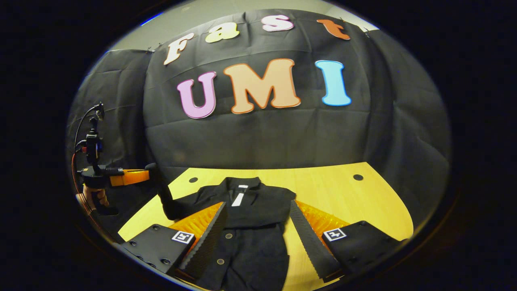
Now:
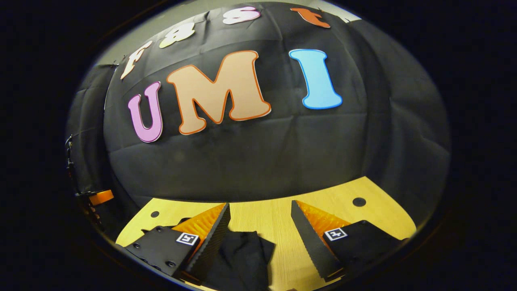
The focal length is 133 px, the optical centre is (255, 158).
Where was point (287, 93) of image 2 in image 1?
[312, 92]
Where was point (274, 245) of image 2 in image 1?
[294, 195]
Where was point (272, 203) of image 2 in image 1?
[293, 170]
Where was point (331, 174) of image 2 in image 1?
[339, 155]
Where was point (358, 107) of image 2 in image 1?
[363, 107]
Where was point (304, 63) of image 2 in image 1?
[325, 71]
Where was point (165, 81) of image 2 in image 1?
[222, 72]
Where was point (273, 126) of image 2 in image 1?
[300, 114]
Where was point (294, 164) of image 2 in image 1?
[312, 143]
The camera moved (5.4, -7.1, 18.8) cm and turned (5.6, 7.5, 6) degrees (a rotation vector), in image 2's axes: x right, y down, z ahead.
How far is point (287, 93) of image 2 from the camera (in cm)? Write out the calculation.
Same point in image 1: (312, 92)
Lens distortion: too large to triangulate
Depth by eye ≈ 37.3 cm
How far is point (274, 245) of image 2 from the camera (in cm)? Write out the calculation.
Same point in image 1: (294, 195)
Lens distortion: too large to triangulate
Depth by eye ≈ 27.6 cm
